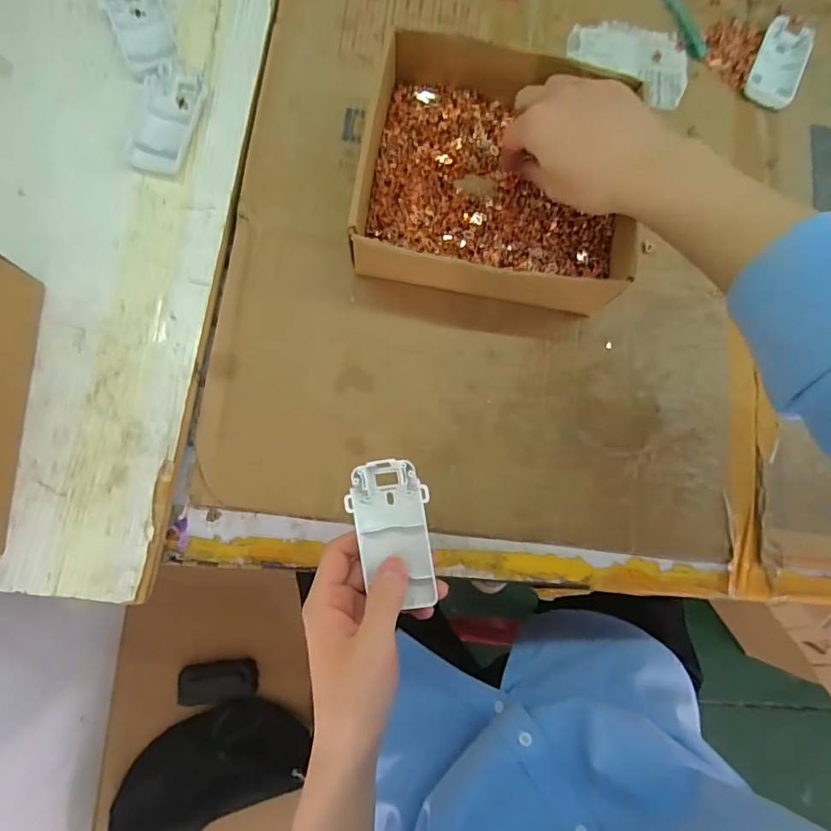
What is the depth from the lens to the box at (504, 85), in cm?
40.0
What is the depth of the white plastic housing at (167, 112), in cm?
41.9
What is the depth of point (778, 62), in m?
0.468
